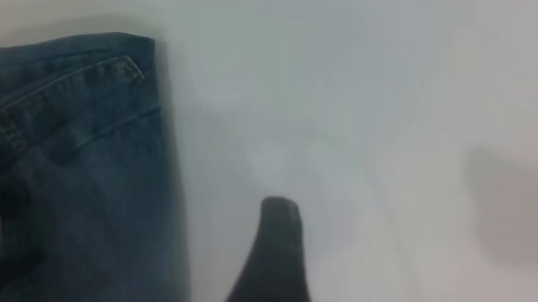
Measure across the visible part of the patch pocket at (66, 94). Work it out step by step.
True size ≈ 12.6 cm
Edges: (3, 133), (129, 56)
Size in the image = √((129 - 3)² + (133 - 56)²) = 148 px
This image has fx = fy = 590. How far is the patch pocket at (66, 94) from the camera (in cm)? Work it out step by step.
Distance = focal length · true size / size in the image = 590 · 12.6 / 148 = 50.2 cm
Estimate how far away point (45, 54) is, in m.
0.51
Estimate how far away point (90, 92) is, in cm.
47.6
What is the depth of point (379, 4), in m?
0.42
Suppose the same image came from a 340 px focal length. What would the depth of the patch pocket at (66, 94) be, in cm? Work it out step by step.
Distance = focal length · true size / size in the image = 340 · 12.6 / 148 = 28.9 cm
